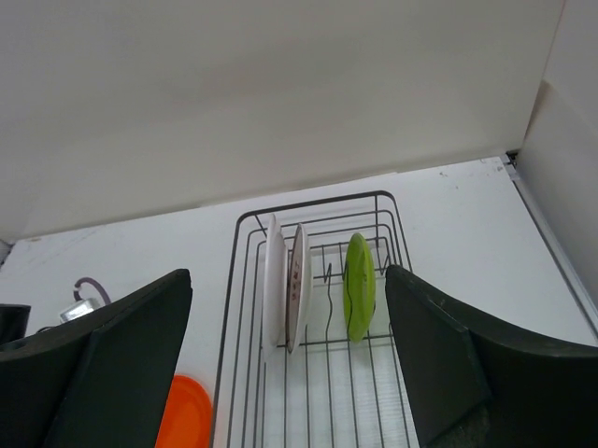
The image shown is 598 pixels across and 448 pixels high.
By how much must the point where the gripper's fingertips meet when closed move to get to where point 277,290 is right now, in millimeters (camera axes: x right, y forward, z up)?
(-23, 285, -56)

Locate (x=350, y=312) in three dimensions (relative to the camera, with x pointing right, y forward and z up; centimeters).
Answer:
(6.8, 50.3, -11.7)

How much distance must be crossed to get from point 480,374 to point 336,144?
0.638m

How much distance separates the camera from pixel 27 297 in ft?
2.482

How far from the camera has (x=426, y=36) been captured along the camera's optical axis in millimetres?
532

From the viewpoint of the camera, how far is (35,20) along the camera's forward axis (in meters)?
0.506

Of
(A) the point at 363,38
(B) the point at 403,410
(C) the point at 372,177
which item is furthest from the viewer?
(C) the point at 372,177

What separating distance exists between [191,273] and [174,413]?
24.7cm

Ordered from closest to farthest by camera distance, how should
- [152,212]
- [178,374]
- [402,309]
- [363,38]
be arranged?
[402,309]
[363,38]
[178,374]
[152,212]

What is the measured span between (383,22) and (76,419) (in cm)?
57.3

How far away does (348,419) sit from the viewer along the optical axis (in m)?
0.472

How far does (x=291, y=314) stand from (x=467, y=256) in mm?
303

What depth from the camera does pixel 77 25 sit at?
0.512 m

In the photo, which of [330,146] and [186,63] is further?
[330,146]

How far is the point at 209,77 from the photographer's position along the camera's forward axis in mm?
575

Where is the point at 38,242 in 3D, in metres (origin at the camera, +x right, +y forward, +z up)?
(-0.617, 0.860, -0.037)

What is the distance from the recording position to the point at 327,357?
526 millimetres

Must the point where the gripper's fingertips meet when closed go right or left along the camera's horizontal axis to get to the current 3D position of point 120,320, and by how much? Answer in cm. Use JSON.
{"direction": "left", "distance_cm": 4.0}

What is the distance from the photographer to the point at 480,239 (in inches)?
23.32

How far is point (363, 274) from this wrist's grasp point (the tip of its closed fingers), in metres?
0.330

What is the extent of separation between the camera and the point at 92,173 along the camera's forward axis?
0.728 m

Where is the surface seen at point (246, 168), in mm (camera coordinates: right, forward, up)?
(-107, 723, 114)

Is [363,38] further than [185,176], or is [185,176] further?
[185,176]

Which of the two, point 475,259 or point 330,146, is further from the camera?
point 330,146

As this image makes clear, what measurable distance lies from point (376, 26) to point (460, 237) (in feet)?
1.145

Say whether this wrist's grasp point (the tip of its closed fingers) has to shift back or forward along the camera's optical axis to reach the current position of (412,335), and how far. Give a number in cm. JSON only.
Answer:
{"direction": "back", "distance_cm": 3.8}

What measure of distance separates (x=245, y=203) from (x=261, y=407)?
1.327ft
